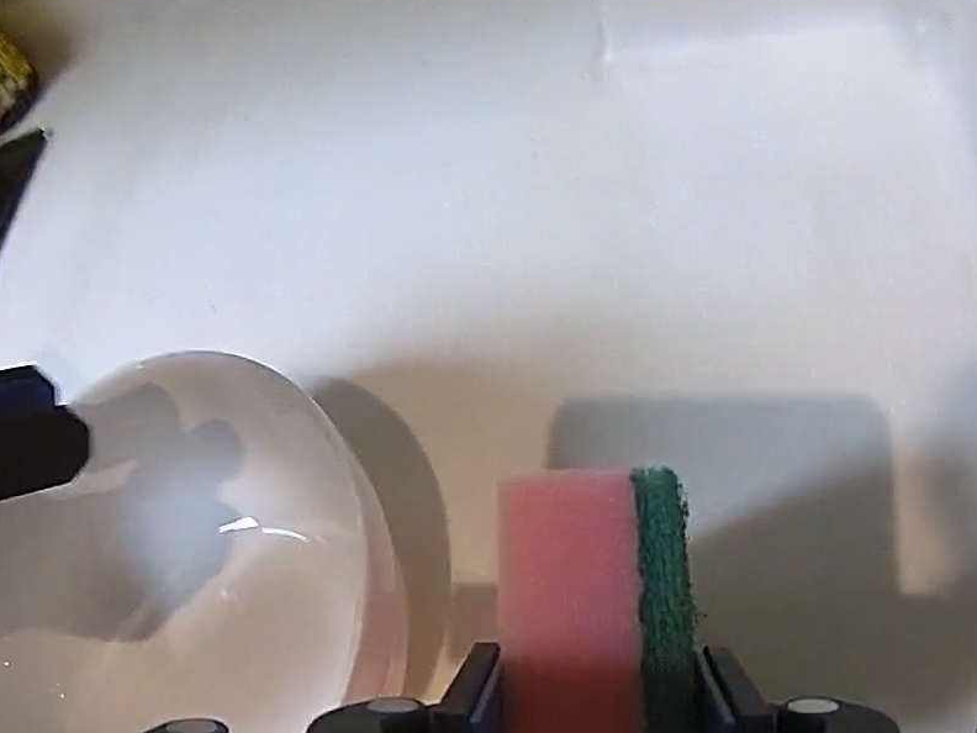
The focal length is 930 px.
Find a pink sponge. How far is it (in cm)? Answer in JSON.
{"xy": [568, 637], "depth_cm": 13.8}
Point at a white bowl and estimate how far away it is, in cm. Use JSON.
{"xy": [174, 560], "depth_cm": 30.3}
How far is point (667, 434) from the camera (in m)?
0.30
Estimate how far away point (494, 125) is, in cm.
37.4
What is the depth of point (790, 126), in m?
0.34
